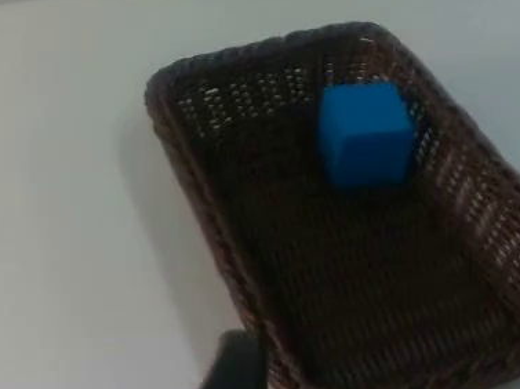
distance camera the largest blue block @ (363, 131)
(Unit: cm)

54.2

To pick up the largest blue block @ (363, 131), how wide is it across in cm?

6.9

